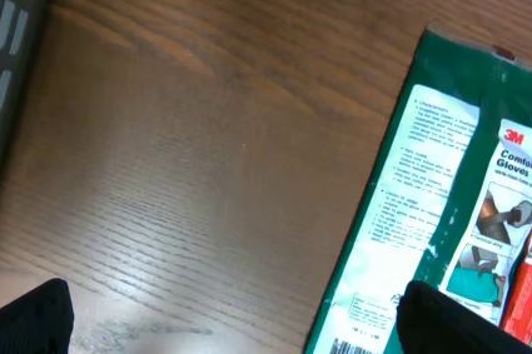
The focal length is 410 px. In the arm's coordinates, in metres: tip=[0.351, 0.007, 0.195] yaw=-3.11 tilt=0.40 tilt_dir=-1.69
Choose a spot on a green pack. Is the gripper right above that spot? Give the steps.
Green pack: pixel (483, 126)
Where the gripper would land: (213, 187)
Offset right in the picture ≈ 0.194 m
Offset up in the picture ≈ 0.046 m
Picture right, in the arm's axes = (cos(yaw), sin(yaw)) = (cos(-3.11), sin(-3.11)) = (-1.000, -0.032)
Picture up, in the arm's axes = (-sin(yaw), cos(yaw)) = (0.032, -1.000)
Move = offset right × picture right + offset up × picture up = 0.194 × (-1.000, -0.032) + 0.046 × (0.032, -1.000) = (-0.193, -0.052) m
New position = tip + move = (0.351, 0.007) + (-0.193, -0.052) = (0.158, -0.045) m
Distance to move = √((-0.193)² + (-0.052)²) = 0.200 m
Lined up (within 0.02 m)? 0.200 ≥ 0.02, so no
